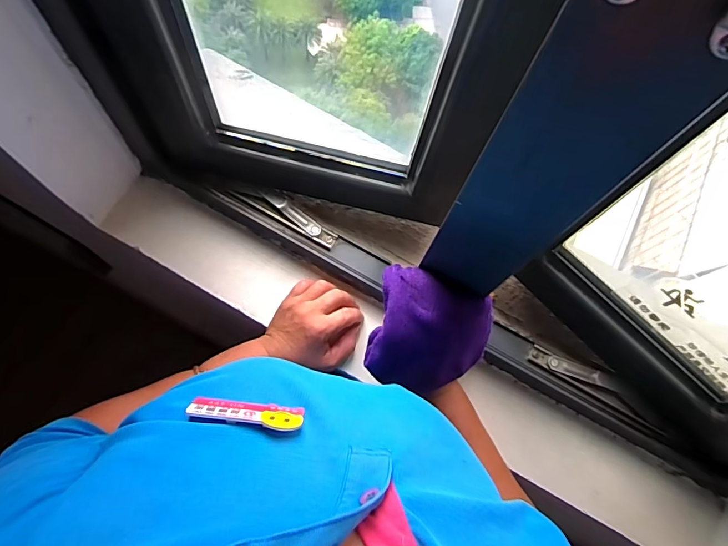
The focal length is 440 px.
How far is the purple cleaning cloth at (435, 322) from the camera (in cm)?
43.5
